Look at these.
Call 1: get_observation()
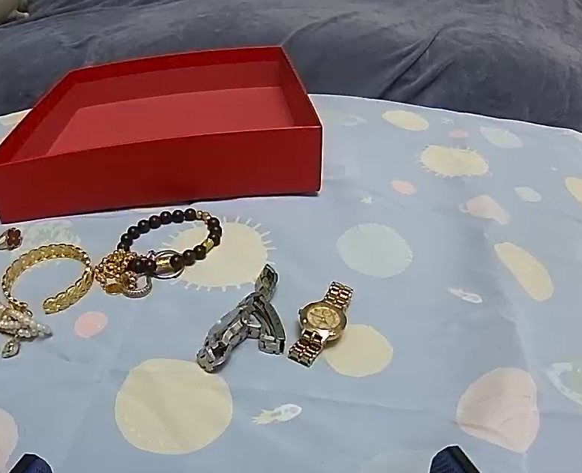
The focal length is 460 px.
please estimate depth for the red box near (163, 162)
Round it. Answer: 29 cm
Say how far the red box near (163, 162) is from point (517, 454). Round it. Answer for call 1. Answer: 26 cm
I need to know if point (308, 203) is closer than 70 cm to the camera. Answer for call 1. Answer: Yes
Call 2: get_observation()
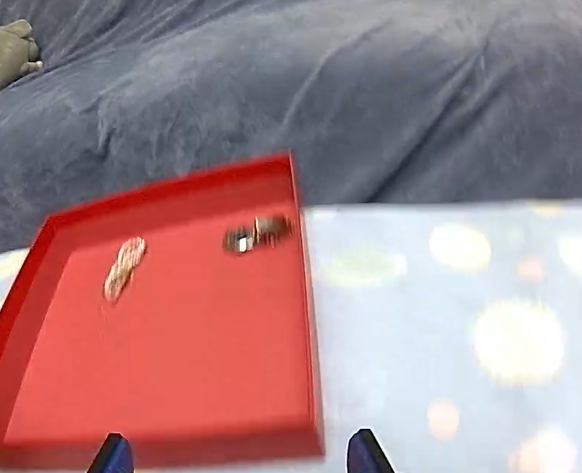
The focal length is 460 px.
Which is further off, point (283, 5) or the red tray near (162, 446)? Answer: Point (283, 5)
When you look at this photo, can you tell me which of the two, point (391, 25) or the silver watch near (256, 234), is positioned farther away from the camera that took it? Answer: Point (391, 25)
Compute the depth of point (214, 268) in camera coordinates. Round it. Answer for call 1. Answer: 26 cm
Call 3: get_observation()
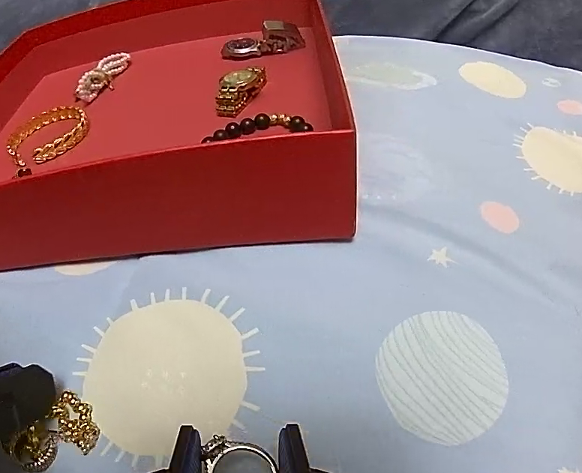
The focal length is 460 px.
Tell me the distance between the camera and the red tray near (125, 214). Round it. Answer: 17 cm
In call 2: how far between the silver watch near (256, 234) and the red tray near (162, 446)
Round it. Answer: 20 cm
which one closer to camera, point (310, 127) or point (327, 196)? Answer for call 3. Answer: Point (327, 196)
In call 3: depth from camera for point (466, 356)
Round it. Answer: 15 cm
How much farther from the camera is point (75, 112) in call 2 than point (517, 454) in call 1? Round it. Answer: 66 cm
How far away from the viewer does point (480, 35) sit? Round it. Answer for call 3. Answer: 66 cm
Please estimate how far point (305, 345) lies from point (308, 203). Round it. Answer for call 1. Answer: 13 cm
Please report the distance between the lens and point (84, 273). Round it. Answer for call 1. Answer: 25 cm
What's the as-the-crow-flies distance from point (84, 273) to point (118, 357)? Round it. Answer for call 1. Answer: 7 cm
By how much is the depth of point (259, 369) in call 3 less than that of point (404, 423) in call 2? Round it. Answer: 9 cm
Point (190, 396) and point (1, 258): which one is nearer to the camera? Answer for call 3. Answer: Point (190, 396)
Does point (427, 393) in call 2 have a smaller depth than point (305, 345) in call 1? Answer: No
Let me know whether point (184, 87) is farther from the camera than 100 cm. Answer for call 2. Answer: No
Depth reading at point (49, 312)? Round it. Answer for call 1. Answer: 23 cm
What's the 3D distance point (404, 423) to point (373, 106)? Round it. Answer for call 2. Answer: 59 cm
